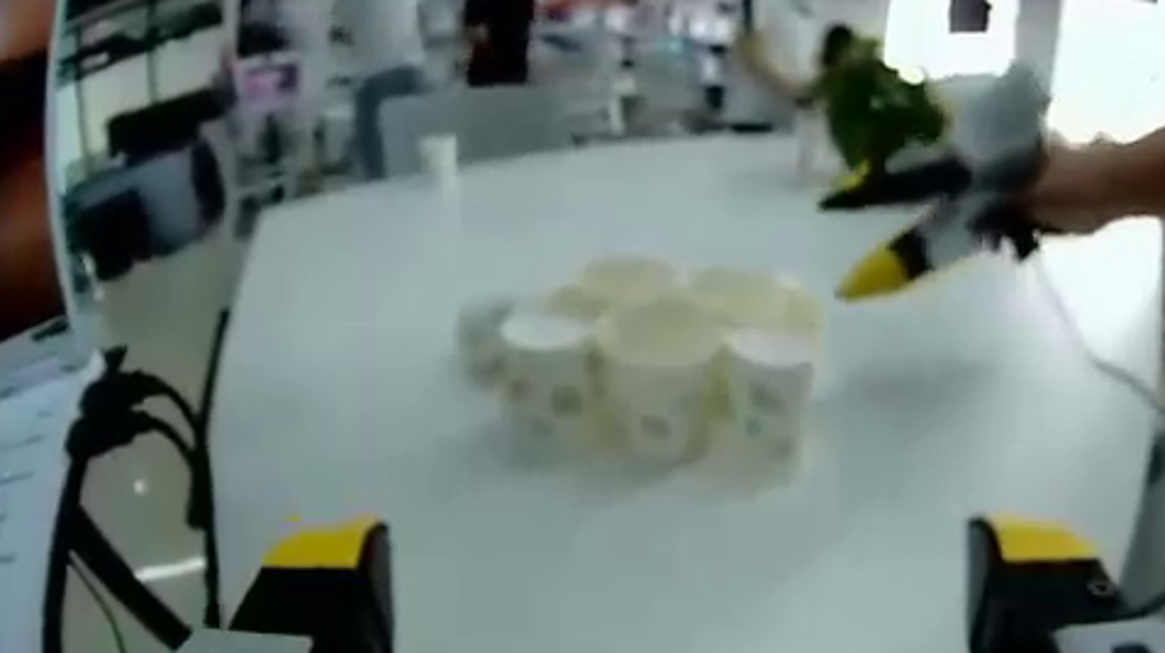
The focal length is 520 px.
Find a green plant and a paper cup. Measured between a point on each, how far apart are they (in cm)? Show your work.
Green plant: at (873, 110), depth ≈ 81.7 cm
Paper cup: at (656, 342), depth ≈ 29.3 cm
Gap across the image ≈ 52.7 cm
Depth gap = 81.7 − 29.3 = 52.4 cm
Distance = √(gap across the image² + depth gap²) = √(52.7² + 52.4²) = 74.3 cm
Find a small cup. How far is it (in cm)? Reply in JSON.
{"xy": [478, 322], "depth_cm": 38.3}
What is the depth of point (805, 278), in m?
0.575
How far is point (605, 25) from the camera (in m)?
4.842
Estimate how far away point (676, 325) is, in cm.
30.8
